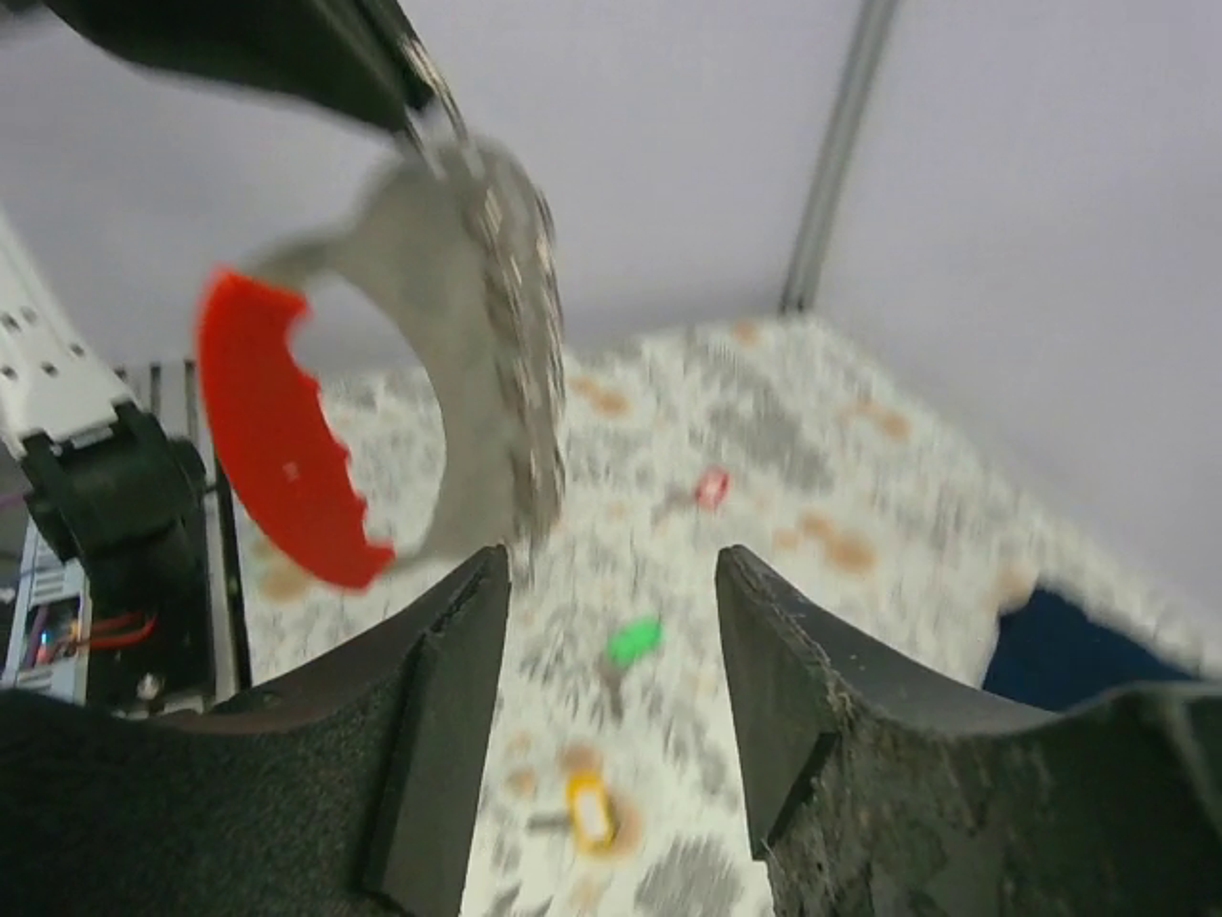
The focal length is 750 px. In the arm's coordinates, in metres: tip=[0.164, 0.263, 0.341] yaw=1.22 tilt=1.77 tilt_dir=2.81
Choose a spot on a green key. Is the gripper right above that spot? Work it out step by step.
Green key: pixel (634, 639)
Where the gripper would land: below the image
Gap right in the image ≈ 0.045 m
Gap up in the image ≈ 0.242 m
Image right, in the arm's axes = (cos(yaw), sin(yaw)) = (cos(1.22), sin(1.22)) = (0.344, 0.939)
Image up, in the arm's axes = (-sin(yaw), cos(yaw)) = (-0.939, 0.344)
Move = gap right × image right + gap up × image up = 0.045 × (0.344, 0.939) + 0.242 × (-0.939, 0.344) = (-0.212, 0.126) m
New position = tip + move = (0.164, 0.263) + (-0.212, 0.126) = (-0.048, 0.389) m
Distance to move = √((-0.212)² + 0.126²) = 0.247 m
Lined up (within 0.02 m)? 0.247 ≥ 0.02, so no
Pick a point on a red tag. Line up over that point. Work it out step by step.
Red tag: pixel (266, 449)
Where the gripper would land: below the image
Gap right in the image ≈ -0.075 m
Gap up in the image ≈ 0.019 m
Image right, in the arm's axes = (cos(yaw), sin(yaw)) = (cos(1.22), sin(1.22)) = (0.344, 0.939)
Image up, in the arm's axes = (-sin(yaw), cos(yaw)) = (-0.939, 0.344)
Move = gap right × image right + gap up × image up = -0.075 × (0.344, 0.939) + 0.019 × (-0.939, 0.344) = (-0.044, -0.064) m
New position = tip + move = (0.164, 0.263) + (-0.044, -0.064) = (0.120, 0.199) m
Distance to move = √((-0.044)² + (-0.064)²) = 0.078 m
Lined up already (within 0.02 m)? 0.078 ≥ 0.02, so no
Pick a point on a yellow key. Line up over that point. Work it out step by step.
Yellow key: pixel (590, 814)
Where the gripper would land: below the image
Gap right in the image ≈ 0.018 m
Gap up in the image ≈ 0.112 m
Image right, in the arm's axes = (cos(yaw), sin(yaw)) = (cos(1.22), sin(1.22)) = (0.344, 0.939)
Image up, in the arm's axes = (-sin(yaw), cos(yaw)) = (-0.939, 0.344)
Move = gap right × image right + gap up × image up = 0.018 × (0.344, 0.939) + 0.112 × (-0.939, 0.344) = (-0.099, 0.055) m
New position = tip + move = (0.164, 0.263) + (-0.099, 0.055) = (0.065, 0.318) m
Distance to move = √((-0.099)² + 0.055²) = 0.113 m
Lined up already (within 0.02 m)? 0.113 ≥ 0.02, so no
